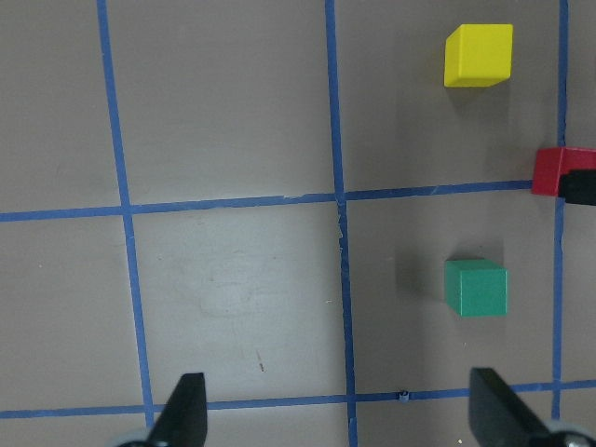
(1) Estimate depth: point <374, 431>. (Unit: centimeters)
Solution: 51.7
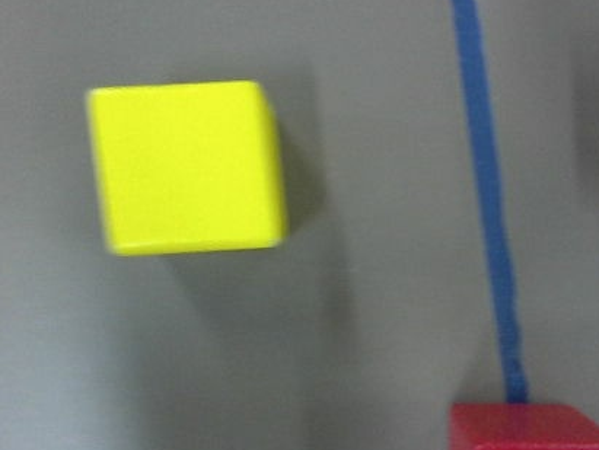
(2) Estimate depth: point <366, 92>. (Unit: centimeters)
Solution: 26.0
